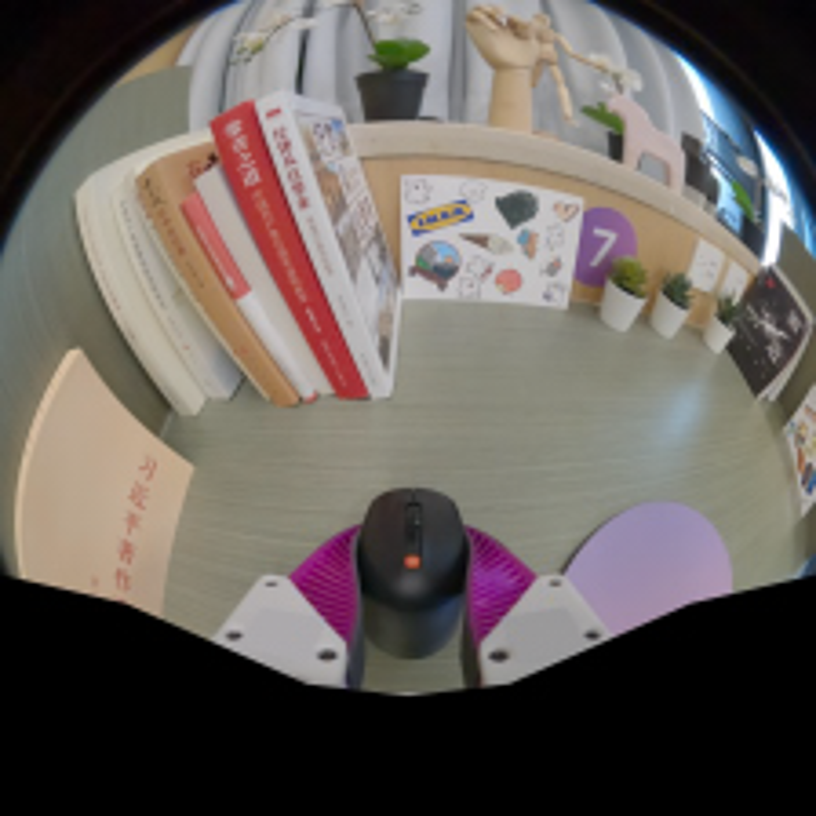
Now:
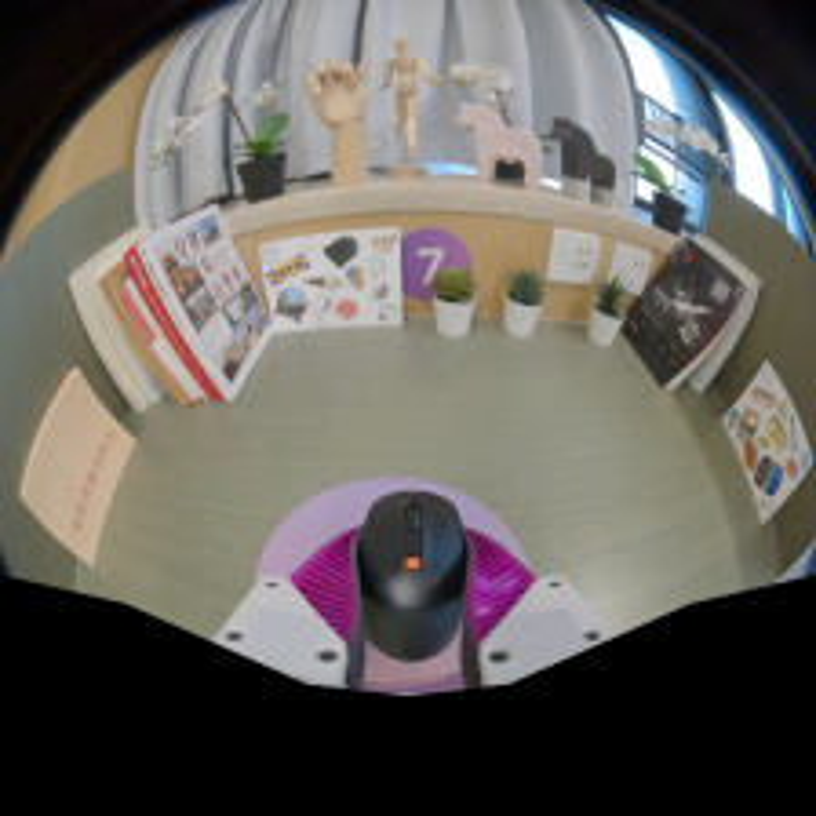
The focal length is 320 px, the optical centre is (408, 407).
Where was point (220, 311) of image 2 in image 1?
[364, 256]
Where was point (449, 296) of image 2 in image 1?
[628, 288]
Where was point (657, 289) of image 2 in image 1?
[749, 306]
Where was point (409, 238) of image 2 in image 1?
[590, 213]
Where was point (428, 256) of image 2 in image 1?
[601, 238]
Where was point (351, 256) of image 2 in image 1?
[528, 217]
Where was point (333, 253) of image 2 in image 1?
[506, 208]
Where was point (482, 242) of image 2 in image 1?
[648, 235]
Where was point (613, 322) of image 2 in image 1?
[727, 333]
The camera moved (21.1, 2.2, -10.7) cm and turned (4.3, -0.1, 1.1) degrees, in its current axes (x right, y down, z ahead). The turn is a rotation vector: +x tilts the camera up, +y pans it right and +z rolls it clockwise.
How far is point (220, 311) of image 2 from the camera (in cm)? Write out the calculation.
In image 1: (364, 256)
Lens distortion: too large to triangulate
Depth by eye ≈ 35.3 cm
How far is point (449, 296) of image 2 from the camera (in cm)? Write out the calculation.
In image 1: (628, 288)
Lens distortion: too large to triangulate
Depth by eye ≈ 42.4 cm
